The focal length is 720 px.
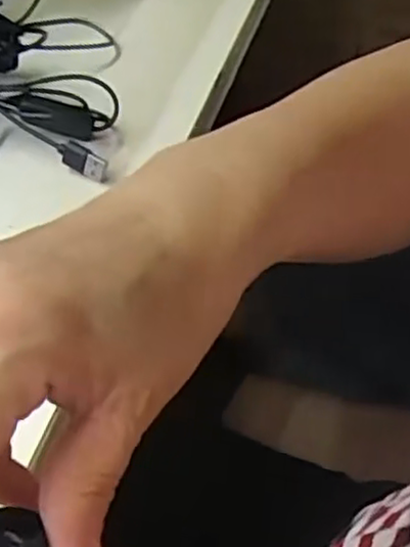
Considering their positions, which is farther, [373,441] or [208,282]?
[373,441]

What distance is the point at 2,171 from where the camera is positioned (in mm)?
407

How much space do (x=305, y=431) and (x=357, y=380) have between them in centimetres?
6.8

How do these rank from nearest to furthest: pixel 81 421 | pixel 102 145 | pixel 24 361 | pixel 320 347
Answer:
pixel 24 361 < pixel 81 421 < pixel 102 145 < pixel 320 347

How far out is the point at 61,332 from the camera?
0.169 meters

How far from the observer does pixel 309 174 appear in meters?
0.240

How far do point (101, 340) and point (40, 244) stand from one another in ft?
0.108

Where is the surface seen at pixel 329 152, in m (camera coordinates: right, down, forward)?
(0.042, -0.041, 0.255)

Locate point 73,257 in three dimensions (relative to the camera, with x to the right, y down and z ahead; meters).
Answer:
(-0.034, -0.004, 0.184)

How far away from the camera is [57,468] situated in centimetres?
18.5

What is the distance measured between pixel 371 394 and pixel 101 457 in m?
0.534

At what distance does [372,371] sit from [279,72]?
2.071 ft

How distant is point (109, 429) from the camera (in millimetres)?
187

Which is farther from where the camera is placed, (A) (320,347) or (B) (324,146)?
(A) (320,347)

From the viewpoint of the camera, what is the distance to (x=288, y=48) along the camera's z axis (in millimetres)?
1169

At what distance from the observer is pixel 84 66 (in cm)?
49.4

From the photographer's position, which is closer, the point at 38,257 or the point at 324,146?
the point at 38,257

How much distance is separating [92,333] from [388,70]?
0.208 m

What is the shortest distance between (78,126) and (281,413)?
1.194ft

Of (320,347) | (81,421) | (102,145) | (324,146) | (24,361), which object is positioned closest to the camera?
(24,361)

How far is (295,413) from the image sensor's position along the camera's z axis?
0.681 meters

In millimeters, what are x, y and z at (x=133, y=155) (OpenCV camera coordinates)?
(-43, -69, 427)

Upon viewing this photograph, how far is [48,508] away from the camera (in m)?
0.181
